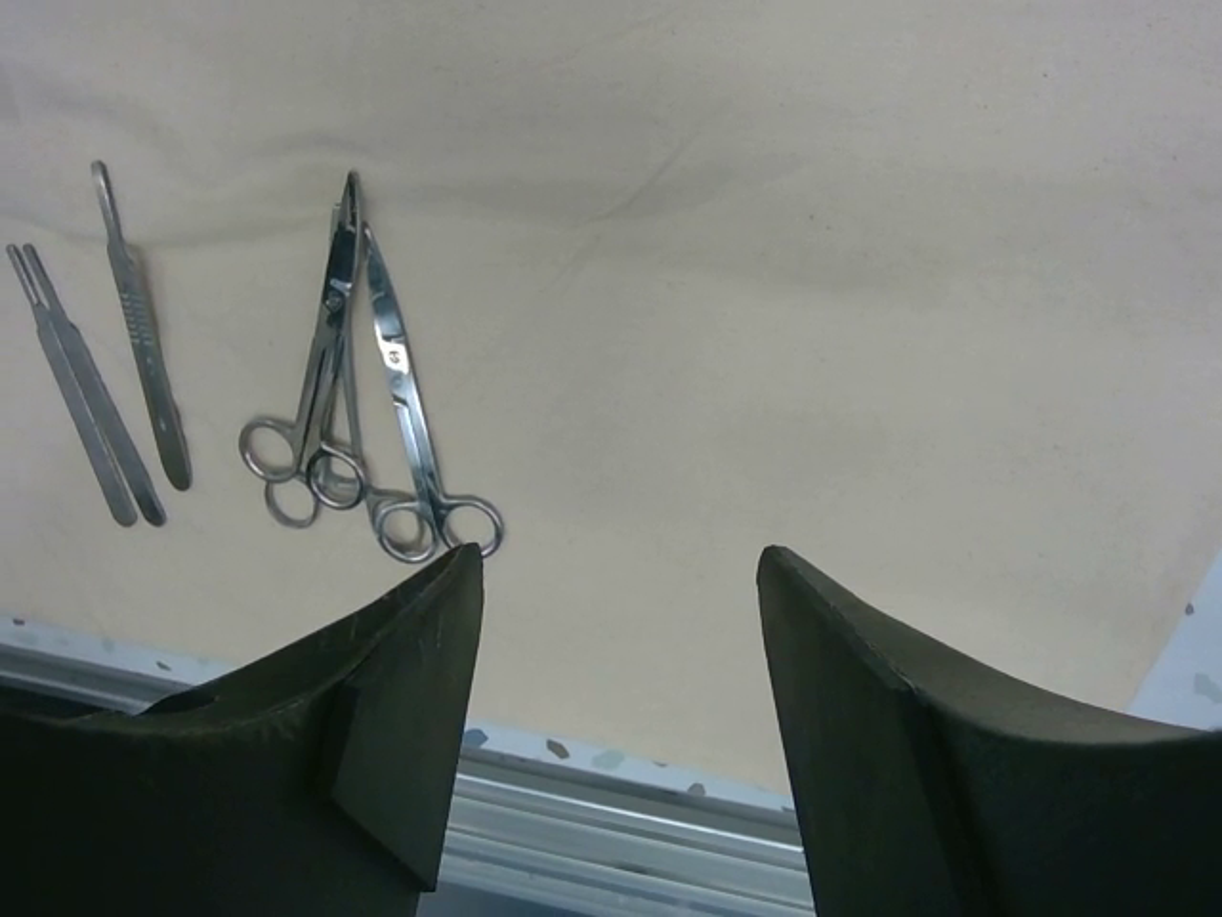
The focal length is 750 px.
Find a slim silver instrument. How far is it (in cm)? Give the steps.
Location: (128, 281)
Opposite edges: (100, 162), (183, 490)
Size in pixels = √((183 − 100)² + (490 − 162)²) = 338 px
Physical size ≈ 13.3 cm
Depth = focal length × physical size / size in pixels = 750 × 13.3 / 338 = 29.5 cm
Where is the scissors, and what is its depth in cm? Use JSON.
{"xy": [316, 453], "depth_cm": 30.4}
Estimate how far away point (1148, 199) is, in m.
0.216
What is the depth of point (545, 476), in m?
0.294
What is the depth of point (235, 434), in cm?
31.0
